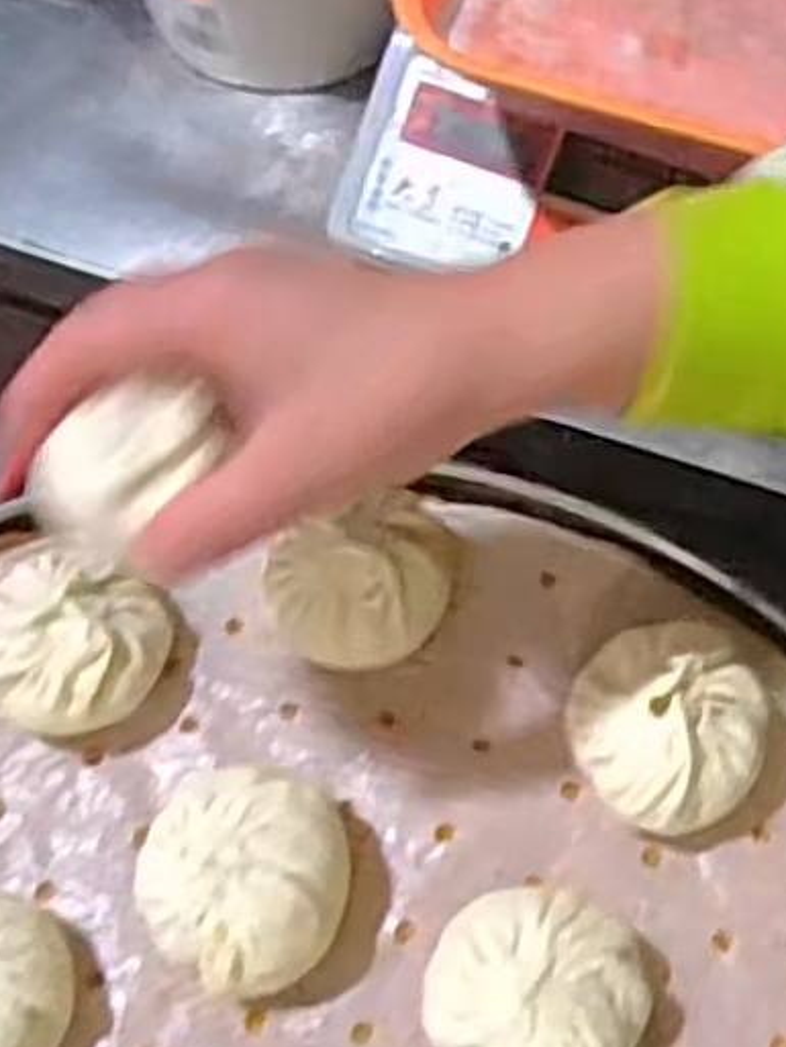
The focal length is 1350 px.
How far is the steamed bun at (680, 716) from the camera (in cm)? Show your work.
Edges: (673, 620), (673, 841)
Real size ≈ 7.6 cm
Size in pixels = 841 - 620 = 221 px
Distance = focal length × real size / size in pixels = 1350 × 7.6 / 221 = 46.4 cm
